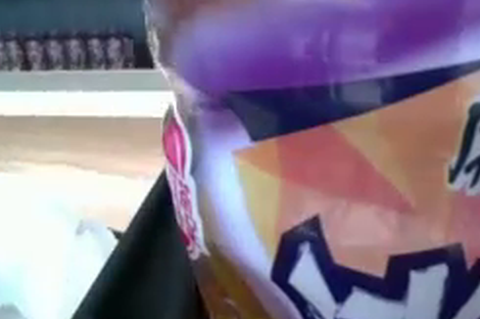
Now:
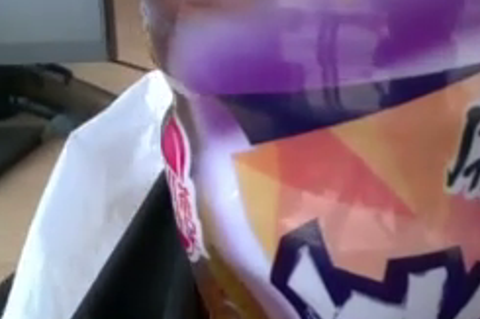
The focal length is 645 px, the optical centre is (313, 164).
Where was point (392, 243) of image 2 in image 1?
moved
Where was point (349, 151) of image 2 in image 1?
moved
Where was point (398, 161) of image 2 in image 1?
moved
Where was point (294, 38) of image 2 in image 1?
moved
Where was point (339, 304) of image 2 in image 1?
moved
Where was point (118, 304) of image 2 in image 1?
on the gripper
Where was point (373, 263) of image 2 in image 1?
moved
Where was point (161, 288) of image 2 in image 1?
on the gripper
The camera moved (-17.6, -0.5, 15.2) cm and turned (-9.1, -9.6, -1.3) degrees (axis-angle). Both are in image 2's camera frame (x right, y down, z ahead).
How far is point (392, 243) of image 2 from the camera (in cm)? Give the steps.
Match in image 1: it moved, so can't triangulate
Depth by eye: about 6.7 cm
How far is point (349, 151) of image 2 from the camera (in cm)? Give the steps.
Match in image 1: it moved, so can't triangulate
Depth by eye: about 6.3 cm
